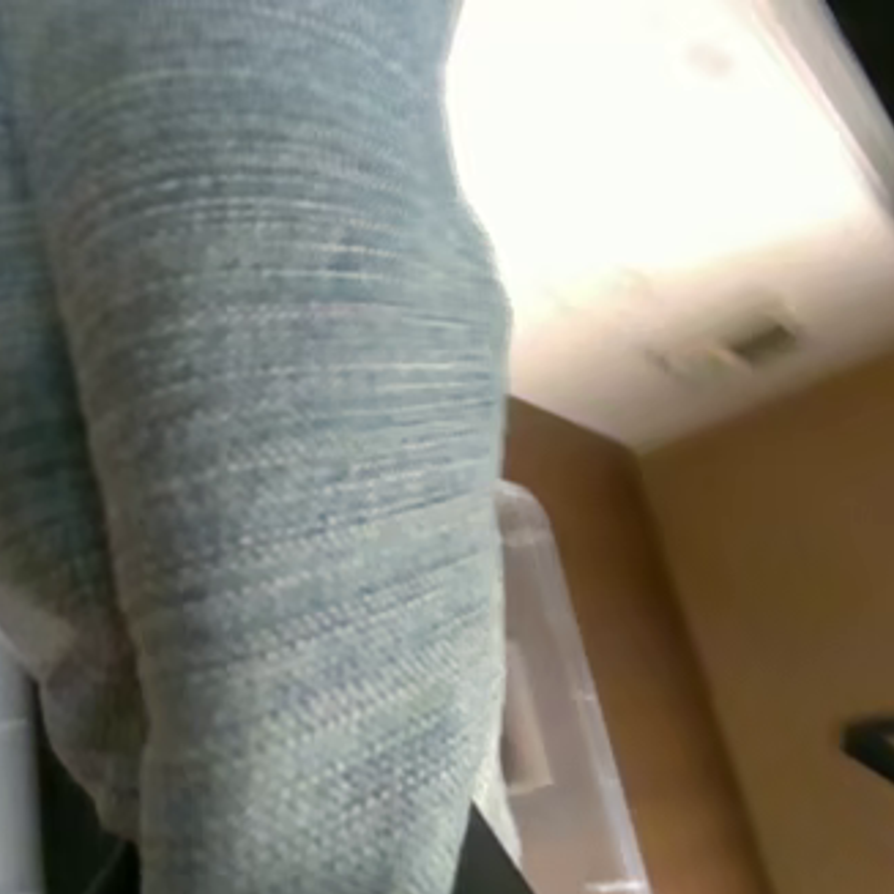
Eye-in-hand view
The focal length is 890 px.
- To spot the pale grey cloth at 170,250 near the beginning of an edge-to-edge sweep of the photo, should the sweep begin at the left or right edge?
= left
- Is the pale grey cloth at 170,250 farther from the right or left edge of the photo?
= right
